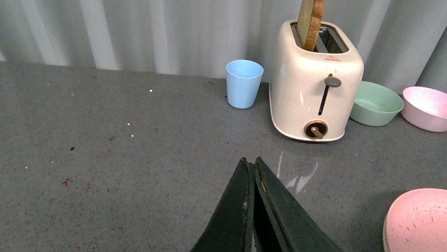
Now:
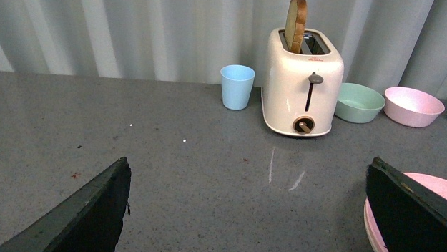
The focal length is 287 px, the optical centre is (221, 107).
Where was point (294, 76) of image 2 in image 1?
[308, 77]
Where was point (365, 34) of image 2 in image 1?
[384, 28]
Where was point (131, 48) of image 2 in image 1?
[130, 38]
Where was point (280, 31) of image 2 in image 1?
[291, 24]
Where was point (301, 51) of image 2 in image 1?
[316, 48]
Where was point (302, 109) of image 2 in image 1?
[315, 112]
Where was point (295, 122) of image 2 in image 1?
[307, 127]
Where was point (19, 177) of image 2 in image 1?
[6, 183]
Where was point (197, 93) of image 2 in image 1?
[199, 88]
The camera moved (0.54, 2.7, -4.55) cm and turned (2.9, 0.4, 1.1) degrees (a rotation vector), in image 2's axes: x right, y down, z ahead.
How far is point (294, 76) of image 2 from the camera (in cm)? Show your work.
In image 1: (308, 77)
Lens distortion: small
With the camera's turn undone = (308, 77) rotated by (-2.9, -0.4, -1.1) degrees = (305, 90)
Disparity in y = 90 - 76 = 14 px
Pixels from centre = 90 - 107 = -17 px
Depth = (focal length * move down - pixels from centre * move ahead) / disparity = (287 * 2.7 - (-17) * (-4.55)) / 14 = (774.9 - 77.35) / 14 = 697.55 / 14 = 49.8 cm
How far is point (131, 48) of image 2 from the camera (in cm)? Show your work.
In image 1: (130, 38)
Lens distortion: small
With the camera's turn undone = (130, 38) rotated by (-2.9, -0.4, -1.1) degrees = (128, 55)
Disparity in y = 55 - 48 = 7 px, too small to triangulate
Depth ~ 75.2 cm
